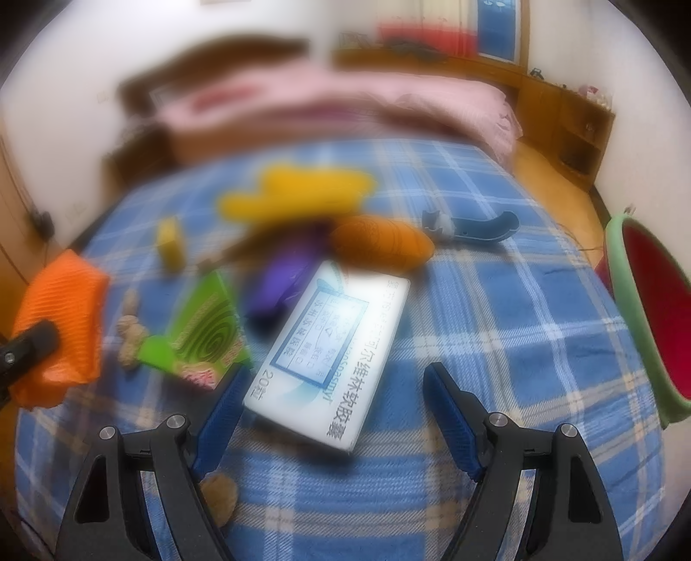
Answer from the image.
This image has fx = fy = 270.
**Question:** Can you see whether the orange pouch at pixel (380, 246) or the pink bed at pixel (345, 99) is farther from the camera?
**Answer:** the pink bed

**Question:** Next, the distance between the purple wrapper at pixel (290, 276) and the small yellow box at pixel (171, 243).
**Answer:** 105 mm

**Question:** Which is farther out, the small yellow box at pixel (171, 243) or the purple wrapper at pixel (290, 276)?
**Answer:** the small yellow box

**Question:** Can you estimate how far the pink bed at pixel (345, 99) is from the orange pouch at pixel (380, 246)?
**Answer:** 865 mm

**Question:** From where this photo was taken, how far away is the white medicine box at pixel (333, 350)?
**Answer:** 112 mm

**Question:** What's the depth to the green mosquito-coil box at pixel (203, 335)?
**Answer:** 135 mm

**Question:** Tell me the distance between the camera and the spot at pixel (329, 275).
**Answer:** 138 mm

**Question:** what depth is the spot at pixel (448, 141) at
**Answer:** 609 mm

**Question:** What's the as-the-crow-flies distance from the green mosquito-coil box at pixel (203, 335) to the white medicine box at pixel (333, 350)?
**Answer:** 77 mm

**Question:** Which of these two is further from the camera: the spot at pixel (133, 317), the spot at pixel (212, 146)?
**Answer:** the spot at pixel (212, 146)

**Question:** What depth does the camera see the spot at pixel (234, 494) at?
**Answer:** 82 mm

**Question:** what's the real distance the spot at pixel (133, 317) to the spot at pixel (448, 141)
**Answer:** 780 mm

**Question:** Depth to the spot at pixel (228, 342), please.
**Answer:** 130 mm

